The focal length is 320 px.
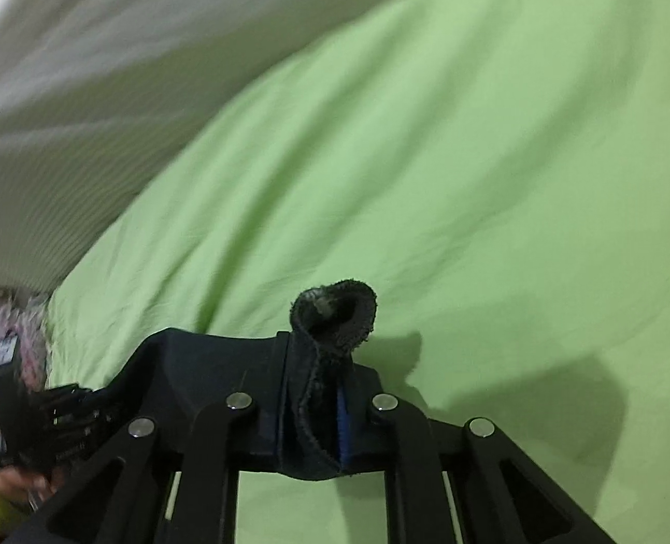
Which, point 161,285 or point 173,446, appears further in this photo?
point 161,285

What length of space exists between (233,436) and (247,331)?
5.61 inches

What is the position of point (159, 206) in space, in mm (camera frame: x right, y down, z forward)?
(-175, -65, 278)

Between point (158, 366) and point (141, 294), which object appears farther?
point (141, 294)

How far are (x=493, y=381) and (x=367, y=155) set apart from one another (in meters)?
0.150

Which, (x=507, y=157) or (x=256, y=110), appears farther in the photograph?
(x=256, y=110)

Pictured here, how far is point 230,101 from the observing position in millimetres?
255

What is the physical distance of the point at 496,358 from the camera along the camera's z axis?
0.441ft

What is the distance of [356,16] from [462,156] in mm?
170

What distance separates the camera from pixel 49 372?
0.436 m

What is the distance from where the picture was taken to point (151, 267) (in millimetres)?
279

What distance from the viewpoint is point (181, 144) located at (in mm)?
276

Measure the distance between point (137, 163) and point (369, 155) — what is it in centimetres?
25.0

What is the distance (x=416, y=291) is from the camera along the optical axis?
0.528 ft

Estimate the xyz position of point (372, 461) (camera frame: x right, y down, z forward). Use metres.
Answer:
(0.011, 0.049, 0.071)

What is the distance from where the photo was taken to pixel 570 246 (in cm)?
12.5

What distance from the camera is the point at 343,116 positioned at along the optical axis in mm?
206

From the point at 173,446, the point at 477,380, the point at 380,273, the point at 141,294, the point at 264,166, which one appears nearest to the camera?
the point at 173,446

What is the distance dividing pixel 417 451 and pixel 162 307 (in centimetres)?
27.0

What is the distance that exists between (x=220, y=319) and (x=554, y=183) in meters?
0.237

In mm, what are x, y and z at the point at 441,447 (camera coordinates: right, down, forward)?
(29, 47, 72)

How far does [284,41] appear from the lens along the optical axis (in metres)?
0.219

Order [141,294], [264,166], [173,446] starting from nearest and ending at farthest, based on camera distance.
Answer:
[173,446] → [264,166] → [141,294]
